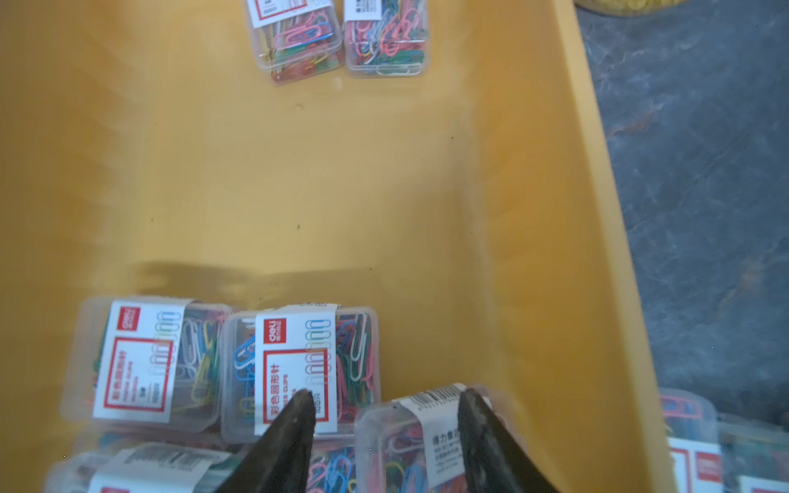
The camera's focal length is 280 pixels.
The gripper must shift which way to line up with the yellow tray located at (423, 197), left or right?
Right.
Tell me the along-axis distance from the gripper's tips to the yellow tray. (in centimetres)
About 9.5 centimeters.
How much should the hand move up or down, in its own frame, to line up with the yellow tray (centimetres)?
Up: 3.9 centimeters.
